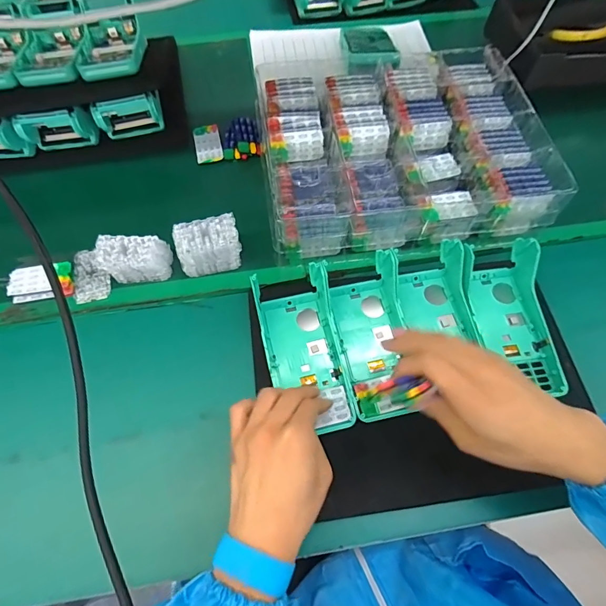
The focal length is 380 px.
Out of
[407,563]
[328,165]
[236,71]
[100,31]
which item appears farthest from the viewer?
[236,71]

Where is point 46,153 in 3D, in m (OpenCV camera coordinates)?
(-0.356, -0.208, 0.526)

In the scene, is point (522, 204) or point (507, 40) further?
point (507, 40)

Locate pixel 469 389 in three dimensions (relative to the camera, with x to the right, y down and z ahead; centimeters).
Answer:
(12.3, 6.3, 27.9)

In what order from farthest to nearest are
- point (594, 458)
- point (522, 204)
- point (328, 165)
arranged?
1. point (328, 165)
2. point (522, 204)
3. point (594, 458)

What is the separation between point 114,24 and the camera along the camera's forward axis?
55.3cm

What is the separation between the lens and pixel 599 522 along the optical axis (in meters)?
0.289

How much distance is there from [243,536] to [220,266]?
0.279m

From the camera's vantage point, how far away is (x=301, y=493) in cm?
28.3

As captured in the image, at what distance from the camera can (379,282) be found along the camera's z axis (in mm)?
444

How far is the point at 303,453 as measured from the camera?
0.289m

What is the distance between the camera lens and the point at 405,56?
2.113 feet

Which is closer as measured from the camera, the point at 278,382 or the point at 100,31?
the point at 278,382

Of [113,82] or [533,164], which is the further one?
[113,82]

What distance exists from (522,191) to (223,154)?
1.248 ft

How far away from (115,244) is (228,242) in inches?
4.94

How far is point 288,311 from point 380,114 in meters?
0.278

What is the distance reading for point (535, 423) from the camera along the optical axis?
26.8cm

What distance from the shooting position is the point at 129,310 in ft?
1.445

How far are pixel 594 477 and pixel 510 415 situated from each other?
0.238ft

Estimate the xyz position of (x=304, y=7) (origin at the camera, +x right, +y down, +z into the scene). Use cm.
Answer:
(0.3, -51.9, 66.6)

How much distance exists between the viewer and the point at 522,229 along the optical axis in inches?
18.53

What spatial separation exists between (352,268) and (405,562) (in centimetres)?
32.3
